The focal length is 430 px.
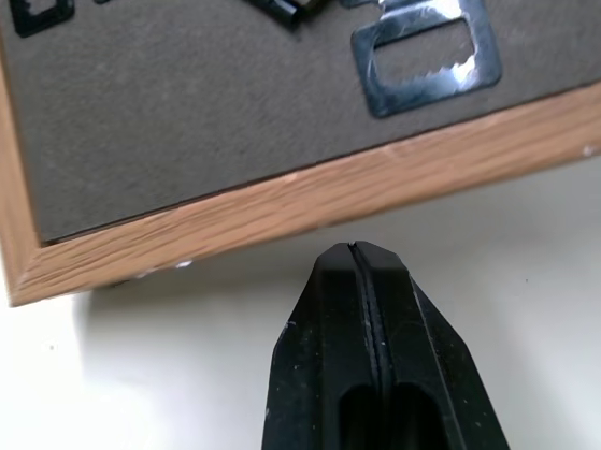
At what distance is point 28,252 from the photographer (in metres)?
0.101

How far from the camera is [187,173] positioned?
0.093m

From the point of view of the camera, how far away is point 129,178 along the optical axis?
0.320ft

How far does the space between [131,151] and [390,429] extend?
0.078 m

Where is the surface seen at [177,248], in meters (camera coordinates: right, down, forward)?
(-0.025, 0.005, 0.089)

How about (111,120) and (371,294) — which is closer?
(371,294)

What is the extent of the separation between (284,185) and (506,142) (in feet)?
0.135

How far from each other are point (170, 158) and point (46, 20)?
4.9 cm

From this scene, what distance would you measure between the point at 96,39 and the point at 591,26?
0.106m

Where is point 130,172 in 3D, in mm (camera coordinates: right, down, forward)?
(-39, -12, 98)

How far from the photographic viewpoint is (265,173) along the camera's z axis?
88 millimetres

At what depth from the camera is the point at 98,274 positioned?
0.312 feet

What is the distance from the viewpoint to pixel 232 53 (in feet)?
0.301

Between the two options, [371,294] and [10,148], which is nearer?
[371,294]

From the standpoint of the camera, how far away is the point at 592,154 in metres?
0.069

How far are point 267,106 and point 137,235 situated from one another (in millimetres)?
39

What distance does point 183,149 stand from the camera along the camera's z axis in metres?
0.094

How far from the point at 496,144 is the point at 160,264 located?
70 mm

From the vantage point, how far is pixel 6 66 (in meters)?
0.105

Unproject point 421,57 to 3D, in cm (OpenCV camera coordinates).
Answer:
(2.4, -3.3, 8.2)
